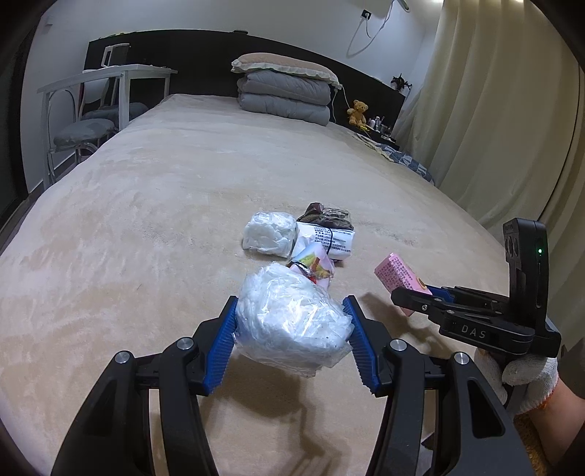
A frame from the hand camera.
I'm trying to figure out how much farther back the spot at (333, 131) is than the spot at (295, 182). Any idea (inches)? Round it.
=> about 35 inches
